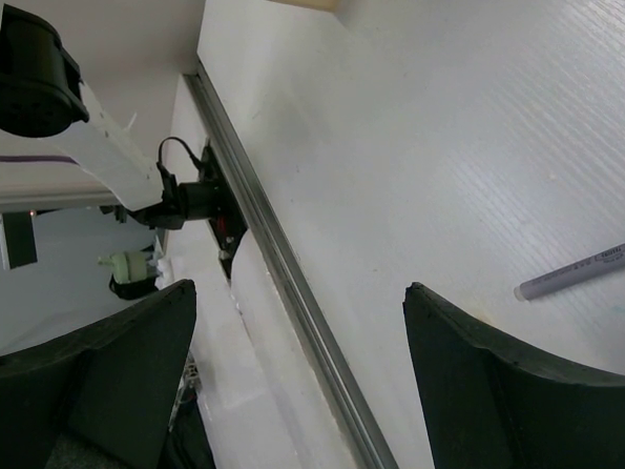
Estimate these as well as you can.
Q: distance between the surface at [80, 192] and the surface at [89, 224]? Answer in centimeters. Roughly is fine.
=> 195
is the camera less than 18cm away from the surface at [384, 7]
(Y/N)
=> N
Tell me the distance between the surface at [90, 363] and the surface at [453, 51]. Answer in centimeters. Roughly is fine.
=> 29
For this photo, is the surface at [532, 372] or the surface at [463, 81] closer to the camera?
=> surface at [532, 372]
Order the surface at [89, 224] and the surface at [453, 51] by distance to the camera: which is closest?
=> surface at [453, 51]
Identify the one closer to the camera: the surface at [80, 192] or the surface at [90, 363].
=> surface at [90, 363]
